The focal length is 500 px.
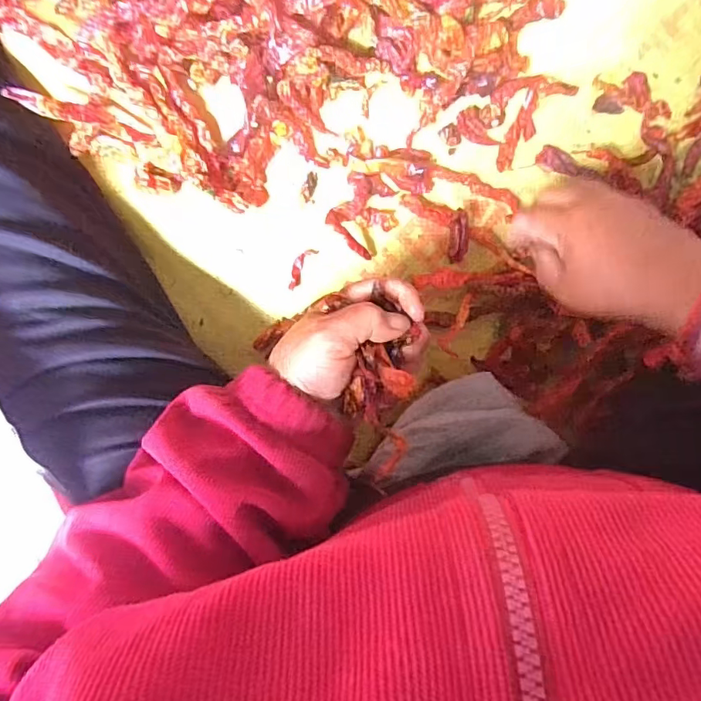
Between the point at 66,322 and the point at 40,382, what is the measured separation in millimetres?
45

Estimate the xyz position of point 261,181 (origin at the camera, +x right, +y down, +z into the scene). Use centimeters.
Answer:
(-6.7, -12.7, 37.4)

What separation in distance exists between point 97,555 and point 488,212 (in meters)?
0.34

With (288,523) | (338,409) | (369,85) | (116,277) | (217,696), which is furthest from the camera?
(369,85)

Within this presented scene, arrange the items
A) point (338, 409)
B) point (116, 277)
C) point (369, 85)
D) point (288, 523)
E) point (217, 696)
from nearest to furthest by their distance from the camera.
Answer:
point (217, 696)
point (288, 523)
point (338, 409)
point (116, 277)
point (369, 85)

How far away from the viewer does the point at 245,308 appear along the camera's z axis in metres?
0.39

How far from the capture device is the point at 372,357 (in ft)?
0.90

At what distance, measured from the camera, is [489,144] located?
38.3 centimetres

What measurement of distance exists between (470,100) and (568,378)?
0.22m

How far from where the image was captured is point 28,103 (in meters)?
0.33

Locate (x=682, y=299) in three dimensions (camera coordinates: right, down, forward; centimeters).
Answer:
(17.2, -2.7, 26.0)

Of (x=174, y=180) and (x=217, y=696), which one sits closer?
(x=217, y=696)

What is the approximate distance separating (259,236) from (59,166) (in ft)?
0.46

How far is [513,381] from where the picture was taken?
1.336 feet

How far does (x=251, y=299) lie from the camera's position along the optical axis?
38.6 cm

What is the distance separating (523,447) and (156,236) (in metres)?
0.32

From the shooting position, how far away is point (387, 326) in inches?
10.64

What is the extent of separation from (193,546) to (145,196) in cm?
25.4

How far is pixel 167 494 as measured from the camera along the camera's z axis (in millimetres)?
240

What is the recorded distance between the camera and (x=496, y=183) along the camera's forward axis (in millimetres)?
389

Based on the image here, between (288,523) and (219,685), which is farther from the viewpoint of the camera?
(288,523)

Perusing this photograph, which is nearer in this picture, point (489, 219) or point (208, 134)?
point (208, 134)

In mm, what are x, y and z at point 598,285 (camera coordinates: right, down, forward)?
(137, -36, 277)
